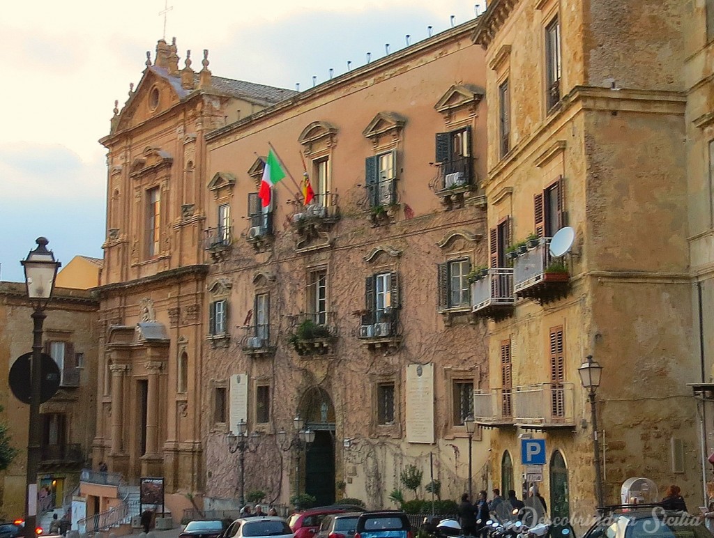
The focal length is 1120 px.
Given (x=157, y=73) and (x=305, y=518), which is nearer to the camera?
(x=305, y=518)

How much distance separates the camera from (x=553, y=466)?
22109 mm

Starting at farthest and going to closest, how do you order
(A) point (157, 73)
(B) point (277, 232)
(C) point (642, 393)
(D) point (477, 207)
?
(A) point (157, 73), (B) point (277, 232), (D) point (477, 207), (C) point (642, 393)

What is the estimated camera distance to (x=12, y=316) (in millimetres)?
51594

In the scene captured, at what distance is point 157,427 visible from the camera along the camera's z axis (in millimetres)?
46438

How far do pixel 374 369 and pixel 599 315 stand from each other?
1475cm

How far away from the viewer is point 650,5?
820 inches

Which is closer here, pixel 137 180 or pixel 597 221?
pixel 597 221

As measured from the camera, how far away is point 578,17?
20.8 m

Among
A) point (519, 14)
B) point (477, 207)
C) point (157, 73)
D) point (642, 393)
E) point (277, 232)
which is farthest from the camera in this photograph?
point (157, 73)

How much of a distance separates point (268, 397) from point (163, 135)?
48.7 ft

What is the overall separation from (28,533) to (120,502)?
3293cm

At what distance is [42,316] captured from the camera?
14.0m

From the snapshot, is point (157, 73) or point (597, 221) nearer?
point (597, 221)

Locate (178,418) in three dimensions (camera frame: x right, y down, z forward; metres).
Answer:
(-7.19, 6.03, 45.00)

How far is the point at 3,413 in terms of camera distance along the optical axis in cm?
5069

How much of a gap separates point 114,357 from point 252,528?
2684cm

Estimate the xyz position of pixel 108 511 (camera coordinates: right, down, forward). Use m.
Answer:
(-10.00, 9.78, 44.88)

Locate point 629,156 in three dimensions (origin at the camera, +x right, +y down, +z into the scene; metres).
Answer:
(5.00, -2.07, 20.48)

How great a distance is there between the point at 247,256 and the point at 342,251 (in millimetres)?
6322

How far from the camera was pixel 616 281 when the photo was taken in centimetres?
2023

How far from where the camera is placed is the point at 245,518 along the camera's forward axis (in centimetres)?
2502

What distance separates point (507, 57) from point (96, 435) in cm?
3198
